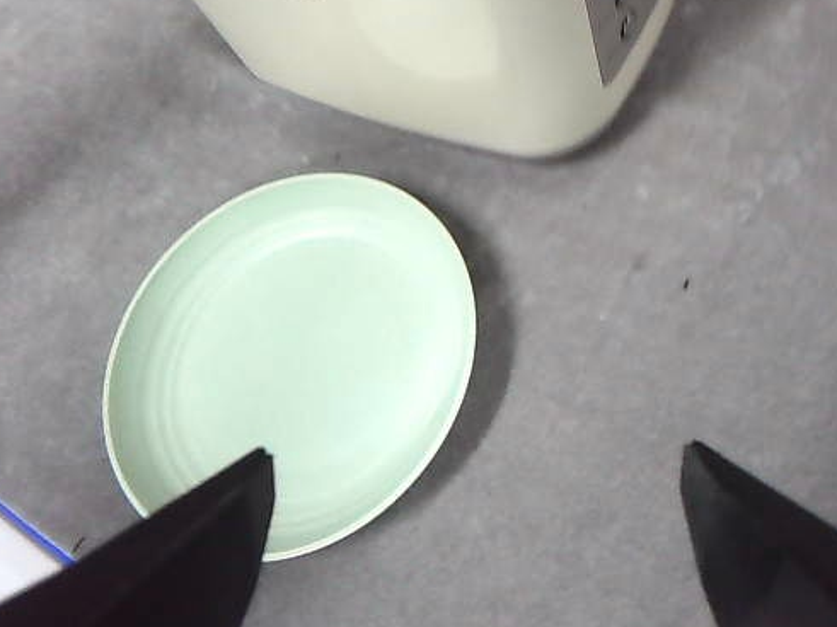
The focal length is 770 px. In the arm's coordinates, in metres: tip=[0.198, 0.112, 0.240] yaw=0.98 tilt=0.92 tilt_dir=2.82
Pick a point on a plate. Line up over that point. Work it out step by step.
Plate: at (295, 341)
Spot straight below the gripper: (653, 615)
Offset right in the picture ≈ -0.168 m
Offset up in the picture ≈ 0.134 m
Picture right, in the arm's axes = (cos(yaw), sin(yaw)) = (cos(0.98), sin(0.98)) = (0.557, 0.830)
Picture up, in the arm's axes = (-sin(yaw), cos(yaw)) = (-0.830, 0.557)
Move = offset right × picture right + offset up × picture up = -0.168 × (0.557, 0.830) + 0.134 × (-0.830, 0.557) = (-0.205, -0.065) m
Goal = tip + move = (0.198, 0.112) + (-0.205, -0.065) = (-0.007, 0.047) m
Distance to move = √((-0.205)² + (-0.065)²) = 0.215 m
Already lined up (within 0.02 m)? 0.215 ≥ 0.02, so no
